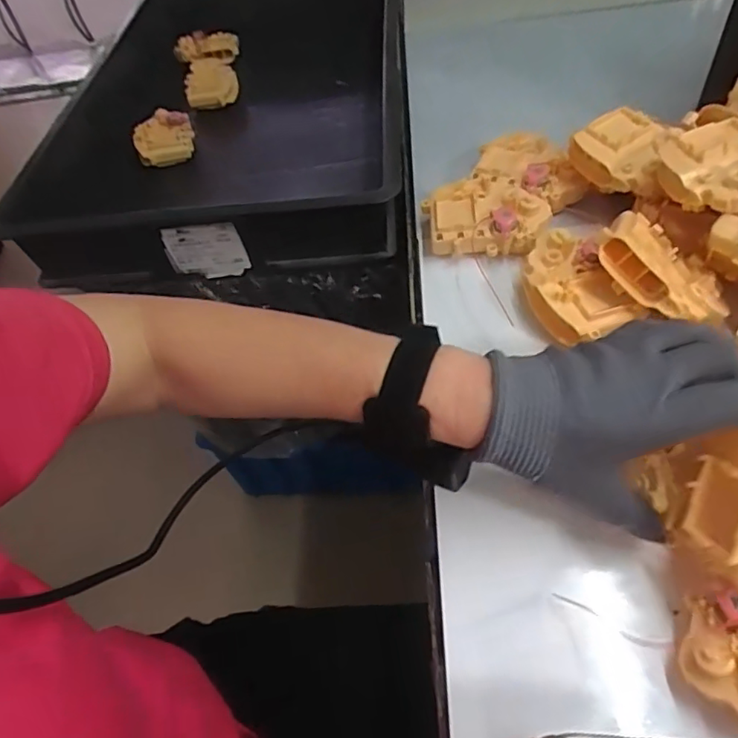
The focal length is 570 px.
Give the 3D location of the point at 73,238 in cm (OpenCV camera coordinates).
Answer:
(-28.5, -12.6, 55.1)

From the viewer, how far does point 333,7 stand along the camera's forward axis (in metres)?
0.828

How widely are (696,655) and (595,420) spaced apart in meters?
0.121

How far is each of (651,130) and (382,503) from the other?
0.772 meters

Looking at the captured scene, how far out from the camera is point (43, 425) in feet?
0.838

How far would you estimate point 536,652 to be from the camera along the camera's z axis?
30.2cm

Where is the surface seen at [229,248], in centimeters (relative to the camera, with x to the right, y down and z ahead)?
(-13.8, -12.0, 56.8)

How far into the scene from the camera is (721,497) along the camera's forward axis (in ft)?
0.913

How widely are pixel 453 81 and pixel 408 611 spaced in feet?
1.931

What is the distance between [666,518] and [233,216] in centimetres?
42.0

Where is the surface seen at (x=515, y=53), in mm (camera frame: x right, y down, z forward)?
(178, -383, 696)

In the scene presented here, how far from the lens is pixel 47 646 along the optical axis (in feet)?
0.692

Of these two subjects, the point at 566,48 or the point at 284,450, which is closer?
the point at 566,48

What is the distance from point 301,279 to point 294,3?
505 mm

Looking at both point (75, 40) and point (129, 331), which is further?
point (75, 40)

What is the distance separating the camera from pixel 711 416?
26.1 cm

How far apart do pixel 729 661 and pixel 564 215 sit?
1.148ft

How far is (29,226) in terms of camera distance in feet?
1.763

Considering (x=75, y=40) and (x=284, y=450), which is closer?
(x=284, y=450)

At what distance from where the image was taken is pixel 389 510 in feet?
3.451

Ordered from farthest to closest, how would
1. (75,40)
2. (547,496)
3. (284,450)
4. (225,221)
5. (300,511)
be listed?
(75,40), (300,511), (284,450), (225,221), (547,496)

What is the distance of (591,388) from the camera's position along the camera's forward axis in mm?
283

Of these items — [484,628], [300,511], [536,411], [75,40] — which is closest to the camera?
[536,411]
